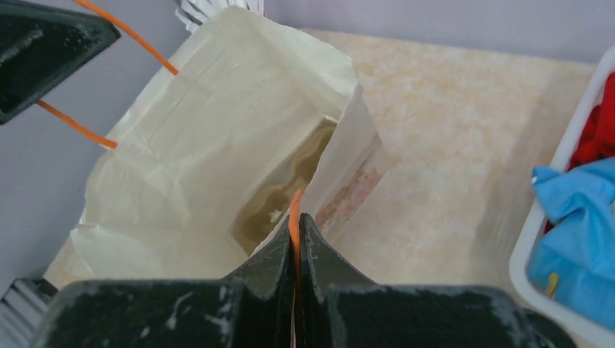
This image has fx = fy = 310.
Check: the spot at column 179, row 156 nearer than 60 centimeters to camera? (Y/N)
Y
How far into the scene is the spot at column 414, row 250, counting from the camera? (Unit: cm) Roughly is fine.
45 centimeters
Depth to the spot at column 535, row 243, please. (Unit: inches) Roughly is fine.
13 inches
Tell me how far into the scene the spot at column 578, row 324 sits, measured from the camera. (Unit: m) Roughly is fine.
0.29 meters
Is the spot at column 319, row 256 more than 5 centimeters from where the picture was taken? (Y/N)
Y
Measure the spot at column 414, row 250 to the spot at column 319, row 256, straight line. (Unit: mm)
399 millimeters
